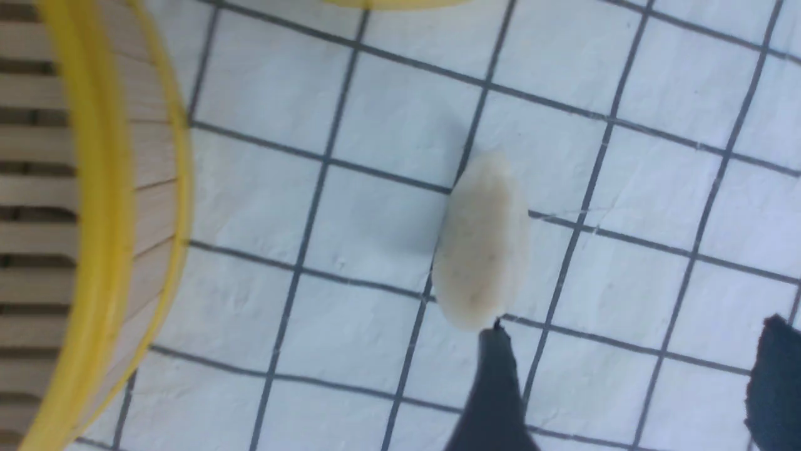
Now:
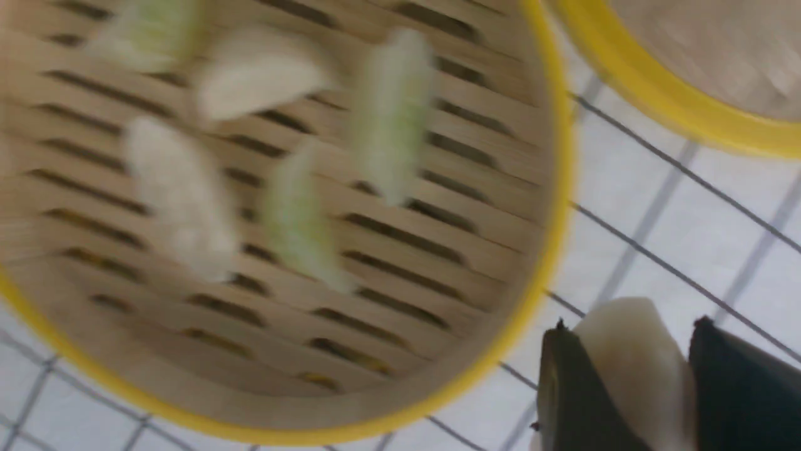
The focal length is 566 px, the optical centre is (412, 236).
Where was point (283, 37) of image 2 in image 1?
out of view
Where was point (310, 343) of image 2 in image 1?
out of view
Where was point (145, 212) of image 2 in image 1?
out of view
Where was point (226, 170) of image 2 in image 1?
out of view
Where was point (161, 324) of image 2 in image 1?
out of view
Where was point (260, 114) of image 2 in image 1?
out of view
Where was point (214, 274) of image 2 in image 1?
out of view
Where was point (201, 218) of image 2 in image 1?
out of view
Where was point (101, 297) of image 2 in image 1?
out of view
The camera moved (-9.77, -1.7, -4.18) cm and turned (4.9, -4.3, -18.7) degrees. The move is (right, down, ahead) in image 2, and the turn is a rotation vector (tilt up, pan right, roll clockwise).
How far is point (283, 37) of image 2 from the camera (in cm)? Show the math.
Match in image 1: out of view, so can't triangulate
Depth ~ 22.9 cm
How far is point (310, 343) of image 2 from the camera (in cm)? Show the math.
Match in image 1: out of view, so can't triangulate
Depth ~ 23.9 cm
